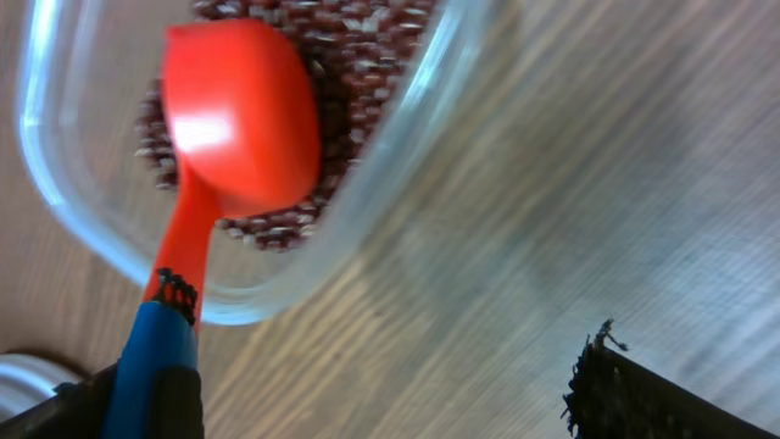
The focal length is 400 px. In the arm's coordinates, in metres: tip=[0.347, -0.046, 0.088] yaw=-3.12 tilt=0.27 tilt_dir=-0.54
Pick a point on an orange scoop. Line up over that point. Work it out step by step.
Orange scoop: pixel (237, 89)
Going straight down, the gripper lands at: (435, 235)
Gap right in the image: about -0.055 m
Gap up in the image: about 0.064 m
Image right, in the arm's axes = (cos(yaw), sin(yaw)) = (cos(-3.12), sin(-3.12)) = (-1.000, -0.022)
Image up, in the arm's axes = (-sin(yaw), cos(yaw)) = (0.022, -1.000)
Move = gap right * image right + gap up * image up = -0.055 * (-1.000, -0.022) + 0.064 * (0.022, -1.000) = (0.056, -0.063) m
Goal = tip + move = (0.347, -0.046) + (0.056, -0.063) = (0.403, -0.109) m
Length of the move = sqrt(0.056^2 + (-0.063)^2) = 0.084 m
Lined up already (within 0.02 m)? 0.084 >= 0.02, so no
